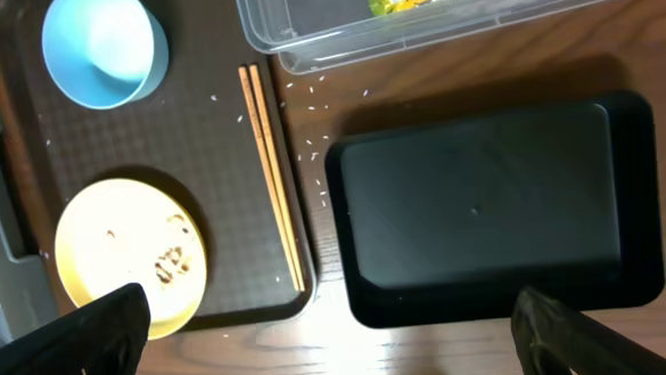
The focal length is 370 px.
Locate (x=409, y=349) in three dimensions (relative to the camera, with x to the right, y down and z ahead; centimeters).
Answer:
(8.1, 17.2, 39.7)

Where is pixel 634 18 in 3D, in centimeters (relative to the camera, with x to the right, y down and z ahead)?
(26.1, -14.6, 32.0)

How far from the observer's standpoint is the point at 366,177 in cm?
37.0

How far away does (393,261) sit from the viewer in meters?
0.382

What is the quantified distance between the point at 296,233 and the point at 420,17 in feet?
0.765

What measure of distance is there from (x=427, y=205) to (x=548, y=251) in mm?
122

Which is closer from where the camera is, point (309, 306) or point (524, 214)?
point (524, 214)

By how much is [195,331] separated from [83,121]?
272 millimetres

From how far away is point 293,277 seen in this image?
0.399 metres

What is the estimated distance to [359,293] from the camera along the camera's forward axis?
0.386 meters

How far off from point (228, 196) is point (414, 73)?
0.751 feet

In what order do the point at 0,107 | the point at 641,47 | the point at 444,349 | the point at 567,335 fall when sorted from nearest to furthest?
1. the point at 567,335
2. the point at 641,47
3. the point at 444,349
4. the point at 0,107

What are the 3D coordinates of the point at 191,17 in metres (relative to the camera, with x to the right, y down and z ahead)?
(-0.145, -0.174, 0.370)

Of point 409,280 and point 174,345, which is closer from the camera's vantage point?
point 409,280

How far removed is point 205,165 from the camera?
39.4 centimetres

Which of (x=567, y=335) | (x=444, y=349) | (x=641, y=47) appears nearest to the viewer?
(x=567, y=335)

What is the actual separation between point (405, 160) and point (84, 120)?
356mm

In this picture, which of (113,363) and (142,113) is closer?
(113,363)

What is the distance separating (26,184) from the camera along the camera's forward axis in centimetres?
42.8

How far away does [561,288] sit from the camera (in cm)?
36.2

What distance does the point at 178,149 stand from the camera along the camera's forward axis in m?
0.395

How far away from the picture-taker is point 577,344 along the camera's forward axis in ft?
0.238

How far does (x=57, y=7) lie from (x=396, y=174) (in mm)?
363
